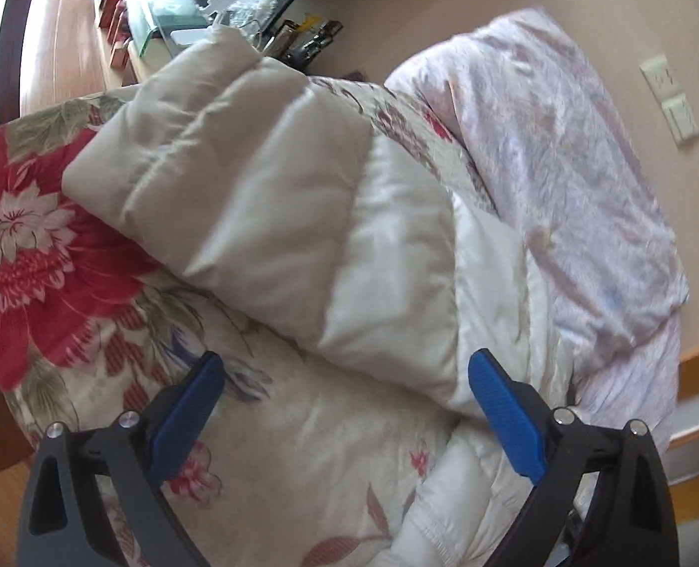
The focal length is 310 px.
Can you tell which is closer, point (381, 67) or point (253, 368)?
point (253, 368)

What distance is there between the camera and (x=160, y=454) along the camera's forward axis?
5.9cm

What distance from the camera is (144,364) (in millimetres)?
95

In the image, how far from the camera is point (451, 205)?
0.802 feet

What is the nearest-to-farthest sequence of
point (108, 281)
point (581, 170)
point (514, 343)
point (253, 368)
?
1. point (108, 281)
2. point (253, 368)
3. point (514, 343)
4. point (581, 170)

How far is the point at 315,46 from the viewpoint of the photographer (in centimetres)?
59.6

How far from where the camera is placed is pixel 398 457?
0.162m

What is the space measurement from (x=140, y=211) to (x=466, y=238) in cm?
22.2

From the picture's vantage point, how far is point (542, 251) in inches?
15.48

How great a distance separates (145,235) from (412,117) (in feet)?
1.118

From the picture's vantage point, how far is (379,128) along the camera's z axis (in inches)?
10.30

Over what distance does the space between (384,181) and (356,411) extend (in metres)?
0.137

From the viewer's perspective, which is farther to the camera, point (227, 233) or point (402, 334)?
point (402, 334)

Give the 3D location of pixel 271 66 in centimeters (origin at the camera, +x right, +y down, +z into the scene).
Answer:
(-4.6, -12.5, 14.1)

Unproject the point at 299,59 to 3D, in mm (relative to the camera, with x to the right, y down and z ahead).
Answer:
(-130, -576, 628)

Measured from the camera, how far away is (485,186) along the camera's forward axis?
1.367ft

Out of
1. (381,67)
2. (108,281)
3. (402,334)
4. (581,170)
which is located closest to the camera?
(108,281)

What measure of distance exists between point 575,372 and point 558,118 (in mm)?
428

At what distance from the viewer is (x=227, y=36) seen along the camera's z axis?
0.113 meters

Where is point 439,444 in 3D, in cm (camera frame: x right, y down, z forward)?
(6.3, 11.5, 18.9)

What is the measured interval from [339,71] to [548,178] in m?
0.582

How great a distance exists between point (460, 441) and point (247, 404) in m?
0.143

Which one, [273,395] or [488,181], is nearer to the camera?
[273,395]
